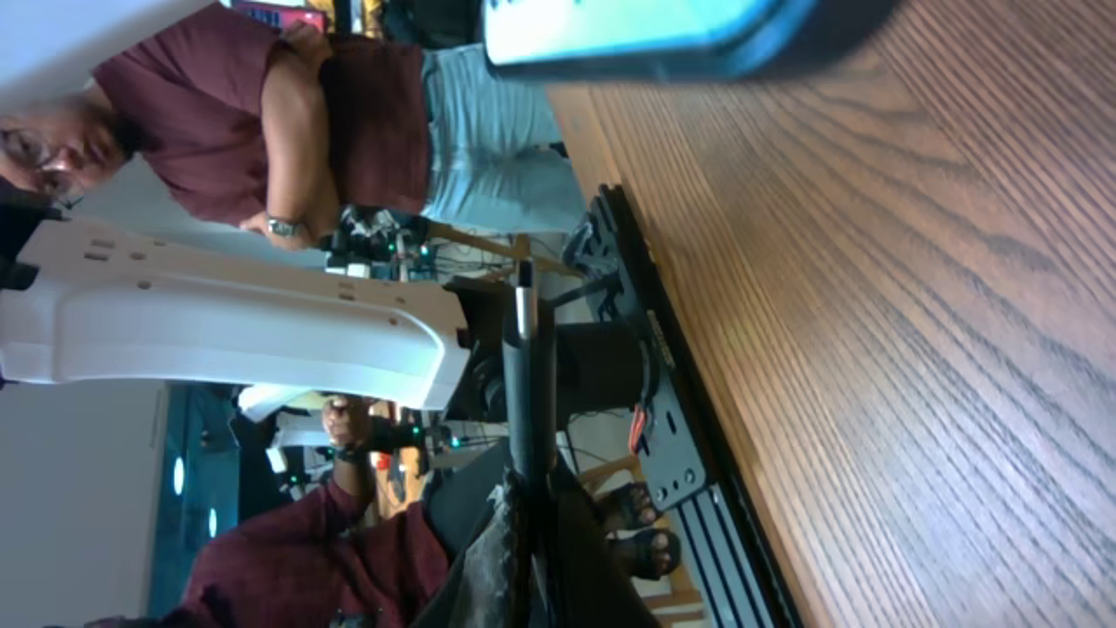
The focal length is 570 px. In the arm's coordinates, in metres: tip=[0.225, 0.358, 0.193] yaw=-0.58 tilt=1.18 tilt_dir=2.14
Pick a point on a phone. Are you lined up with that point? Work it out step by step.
Phone: pixel (555, 40)
Spot straight below the gripper: right of the image
Offset right in the image ≈ 0.027 m (as if seen from straight overhead; perspective puts the point's pixel left of the landing spot)
Offset up in the image ≈ 0.066 m
Image right, in the arm's axes = (cos(yaw), sin(yaw)) = (cos(-0.58), sin(-0.58)) = (0.836, -0.548)
Image up, in the arm's axes = (-sin(yaw), cos(yaw)) = (0.548, 0.836)
Move = offset right · image right + offset up · image up = 0.027 · (0.836, -0.548) + 0.066 · (0.548, 0.836) = (0.059, 0.040) m
Goal = tip + move = (0.225, 0.358) + (0.059, 0.040) = (0.284, 0.398) m
Length of the move = √(0.059² + 0.040²) = 0.071 m
Lined up (within 0.02 m)? 0.071 ≥ 0.02, so no
